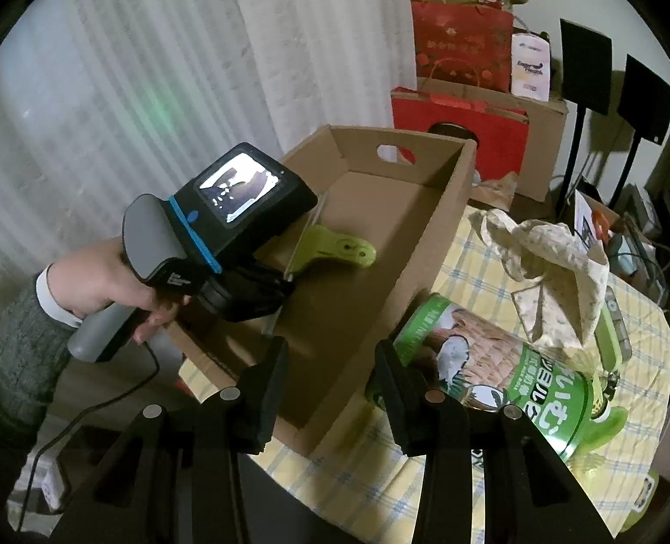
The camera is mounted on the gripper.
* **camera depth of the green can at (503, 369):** 12.5 centimetres
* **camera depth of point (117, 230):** 32.4 centimetres
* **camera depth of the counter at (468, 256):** 28.7 centimetres
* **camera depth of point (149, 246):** 11.4 centimetres
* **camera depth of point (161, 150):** 30.3 centimetres
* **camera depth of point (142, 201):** 13.6 centimetres
